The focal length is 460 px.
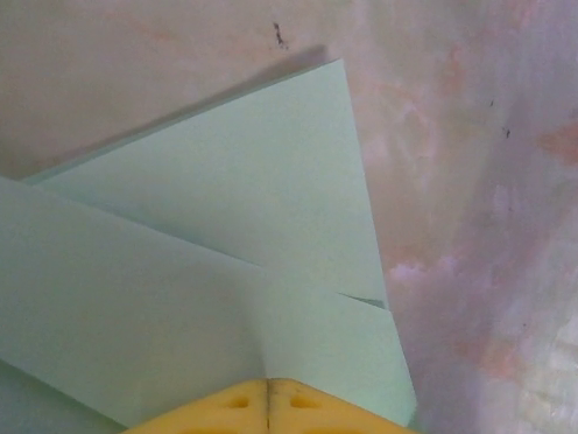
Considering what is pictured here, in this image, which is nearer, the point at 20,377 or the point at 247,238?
the point at 20,377

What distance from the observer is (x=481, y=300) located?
0.164 meters

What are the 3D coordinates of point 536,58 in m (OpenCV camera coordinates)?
(0.090, -0.057, 0.172)

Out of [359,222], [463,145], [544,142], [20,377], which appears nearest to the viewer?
[20,377]

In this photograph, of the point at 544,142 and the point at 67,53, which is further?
the point at 544,142

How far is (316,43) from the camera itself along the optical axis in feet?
0.310

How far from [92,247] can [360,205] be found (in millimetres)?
64

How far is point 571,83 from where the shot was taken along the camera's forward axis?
0.200 metres

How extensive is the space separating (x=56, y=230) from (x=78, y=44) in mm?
26

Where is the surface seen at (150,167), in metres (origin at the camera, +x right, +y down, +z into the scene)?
(-0.022, -0.008, 0.072)

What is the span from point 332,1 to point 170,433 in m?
0.087

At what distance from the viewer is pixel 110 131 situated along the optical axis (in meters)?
0.067

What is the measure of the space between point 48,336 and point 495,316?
159mm

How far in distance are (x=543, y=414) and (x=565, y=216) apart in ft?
0.327

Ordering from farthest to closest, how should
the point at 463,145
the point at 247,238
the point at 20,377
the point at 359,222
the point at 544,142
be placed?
the point at 544,142
the point at 463,145
the point at 359,222
the point at 247,238
the point at 20,377

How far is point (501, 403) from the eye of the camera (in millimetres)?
189

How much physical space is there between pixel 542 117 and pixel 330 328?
0.133m

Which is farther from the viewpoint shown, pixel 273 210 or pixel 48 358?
pixel 273 210

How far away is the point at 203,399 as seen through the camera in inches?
3.11

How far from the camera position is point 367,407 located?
0.397ft

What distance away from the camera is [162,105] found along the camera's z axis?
7.2cm

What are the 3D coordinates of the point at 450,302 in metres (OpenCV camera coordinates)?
(0.051, 0.027, 0.148)

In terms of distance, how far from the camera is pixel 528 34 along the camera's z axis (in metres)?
0.165
